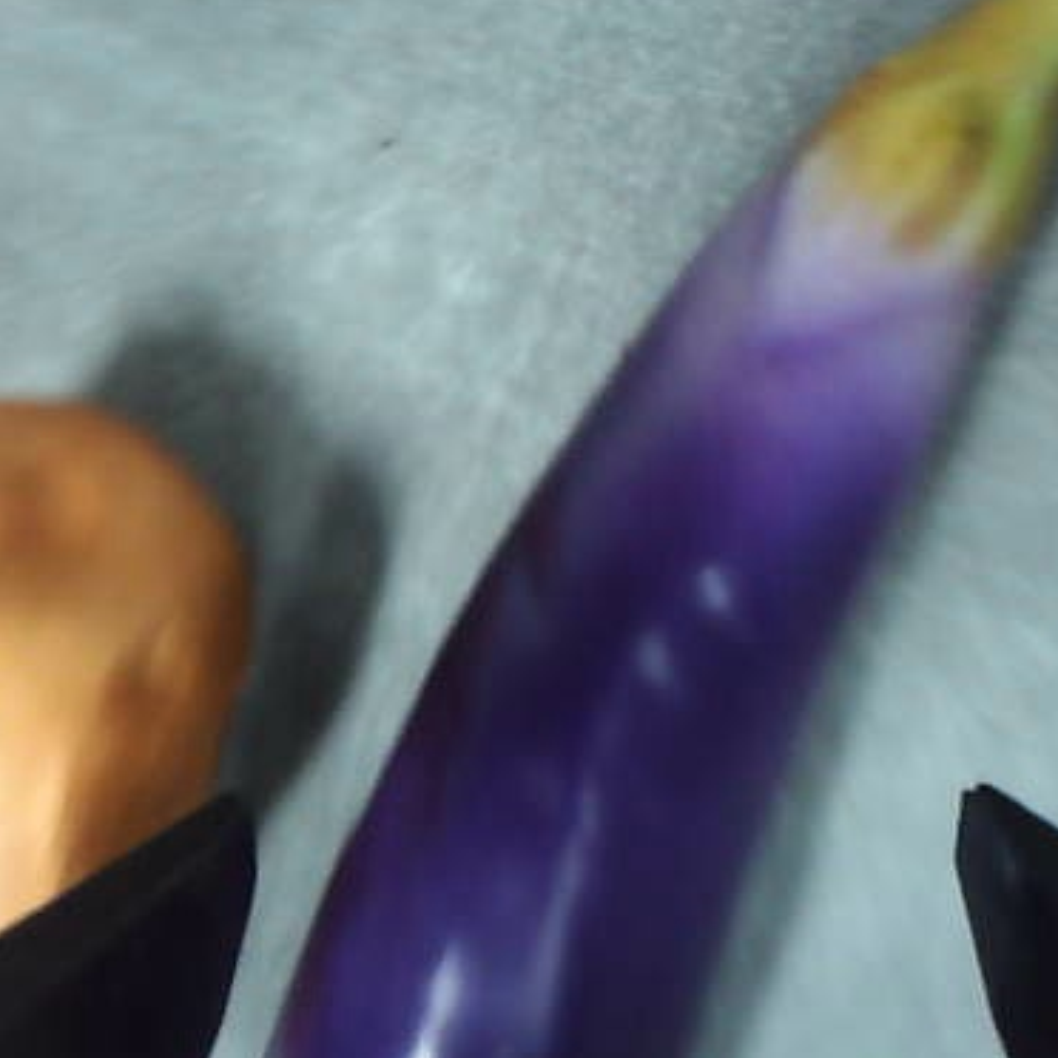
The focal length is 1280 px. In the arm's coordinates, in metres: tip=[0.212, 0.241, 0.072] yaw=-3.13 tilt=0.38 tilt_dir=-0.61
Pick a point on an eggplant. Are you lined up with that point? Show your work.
Eggplant: pixel (627, 672)
Going straight down, the gripper lands at: (626, 820)
Gap right in the image ≈ -0.001 m
Gap up in the image ≈ 0.014 m
Image right, in the arm's axes = (cos(yaw), sin(yaw)) = (cos(-3.13), sin(-3.13)) = (-1.000, -0.012)
Image up, in the arm's axes = (-sin(yaw), cos(yaw)) = (0.012, -1.000)
Move = gap right × image right + gap up × image up = -0.001 × (-1.000, -0.012) + 0.014 × (0.012, -1.000) = (0.001, -0.014) m
New position = tip + move = (0.212, 0.241) + (0.001, -0.014) = (0.213, 0.227) m
Length of the move = √(0.001² + (-0.014)²) = 0.014 m
Lined up (within 0.02 m)? 0.014 < 0.02, so yes
